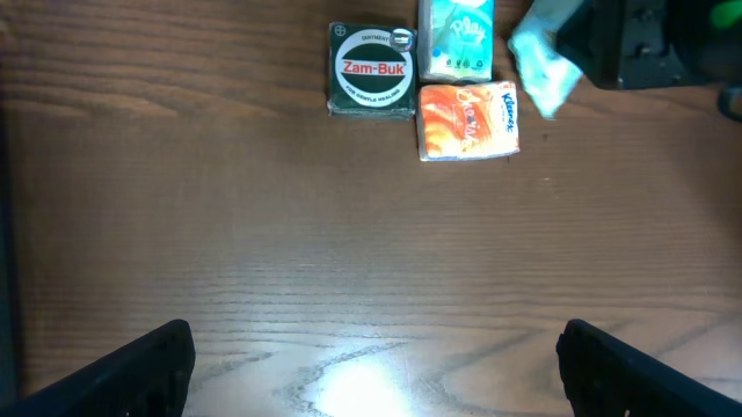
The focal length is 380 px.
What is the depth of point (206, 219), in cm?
28.1
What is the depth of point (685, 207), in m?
0.332
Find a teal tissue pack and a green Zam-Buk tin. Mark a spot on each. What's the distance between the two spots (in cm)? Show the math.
Teal tissue pack: pixel (457, 21), depth: about 26.7 cm
Green Zam-Buk tin: pixel (372, 50), depth: about 26.9 cm
Difference across the image: about 6.4 cm
Depth difference = 26.9 - 26.7 = 0.2 cm
Straight-line distance = sqrt(difference across the image^2 + depth difference^2) = sqrt(6.4^2 + 0.2^2) = 6.4 cm
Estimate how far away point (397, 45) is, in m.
0.271
